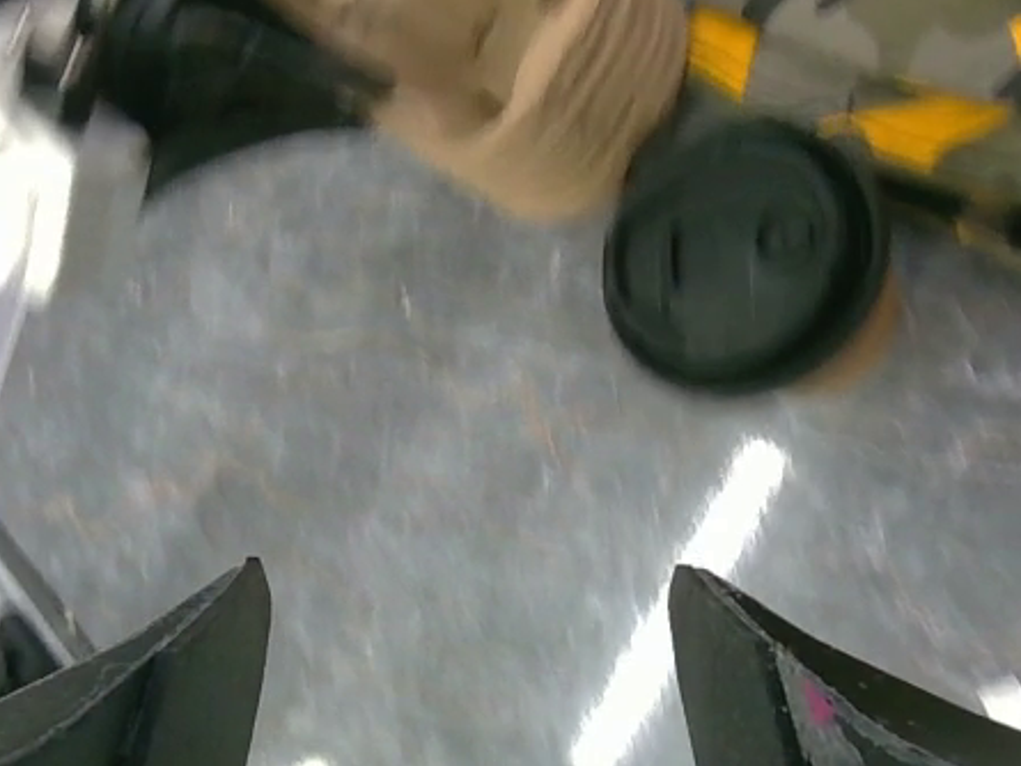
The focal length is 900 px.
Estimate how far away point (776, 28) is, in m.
0.33
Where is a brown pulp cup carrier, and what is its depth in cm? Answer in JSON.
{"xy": [487, 1], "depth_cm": 36.4}
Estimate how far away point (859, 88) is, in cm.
31.7
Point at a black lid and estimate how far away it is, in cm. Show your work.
Location: (746, 246)
Opposite edges: (683, 384), (808, 133)
Size in the image = √((808 - 683)² + (384 - 133)²) = 280 px
Real size ≈ 8.1 cm
Depth = focal length · real size / size in the image = 900 · 8.1 / 280 = 26.0 cm
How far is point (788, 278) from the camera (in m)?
0.26
